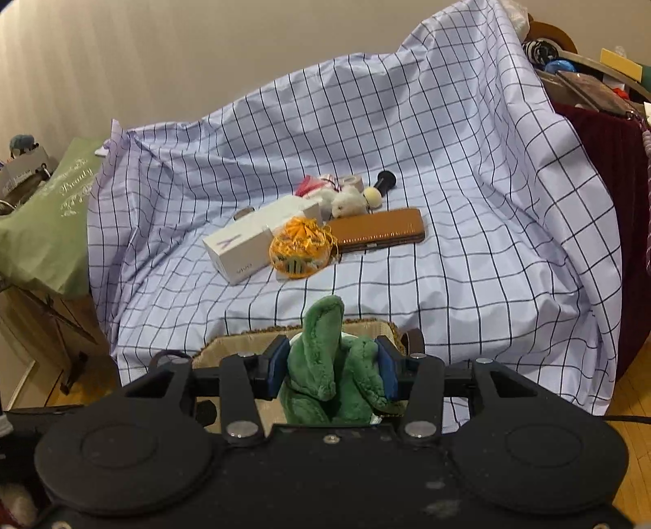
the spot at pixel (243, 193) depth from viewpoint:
0.661 m.
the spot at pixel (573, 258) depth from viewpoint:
0.246 m.
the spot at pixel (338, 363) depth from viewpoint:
0.121 m.
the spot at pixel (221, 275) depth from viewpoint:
0.462 m.
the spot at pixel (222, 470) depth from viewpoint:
0.044 m.
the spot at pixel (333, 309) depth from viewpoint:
0.124 m.
